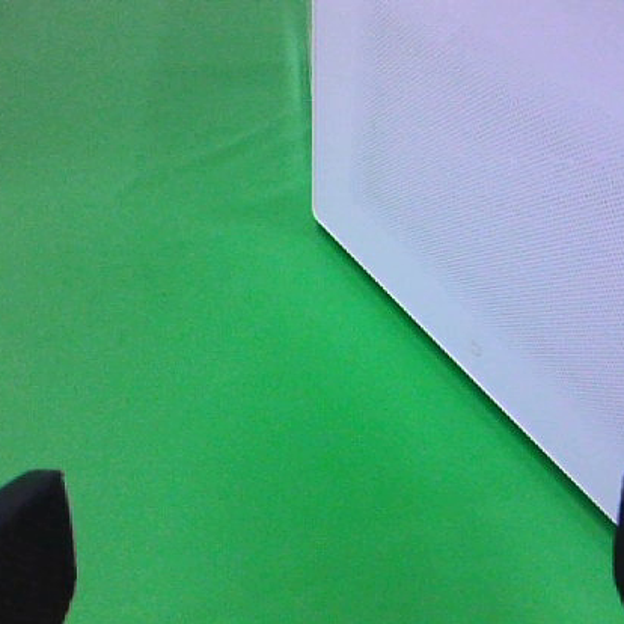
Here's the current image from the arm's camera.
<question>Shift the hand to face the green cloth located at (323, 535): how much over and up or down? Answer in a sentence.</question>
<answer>To point right at the green cloth, I need to shift 1.0cm left and 15.7cm down.</answer>
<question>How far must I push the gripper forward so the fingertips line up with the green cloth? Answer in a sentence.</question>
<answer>Along the gripper's pointing direction, the green cloth lies ahead of the fingertips by 21.1cm.</answer>
